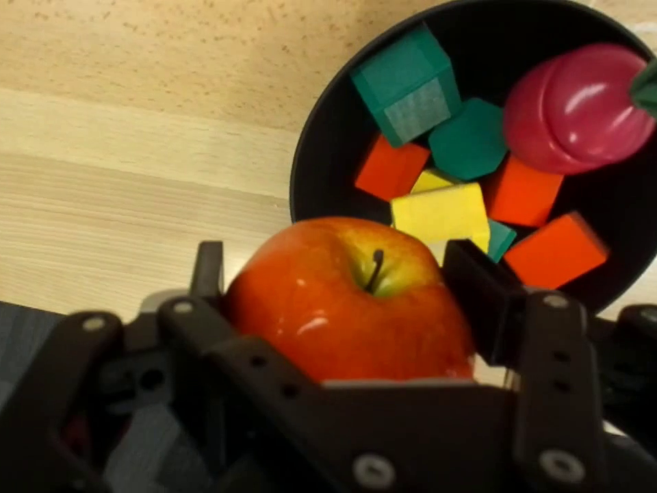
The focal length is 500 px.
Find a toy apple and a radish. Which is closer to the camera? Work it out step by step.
Toy apple: at (348, 307), depth ≈ 13.2 cm
Radish: at (574, 110), depth ≈ 20.0 cm
Comparison: 13.2 < 20.0
Answer: toy apple
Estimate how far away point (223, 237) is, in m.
0.34
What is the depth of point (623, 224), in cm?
23.7
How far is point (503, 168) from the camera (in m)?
0.25
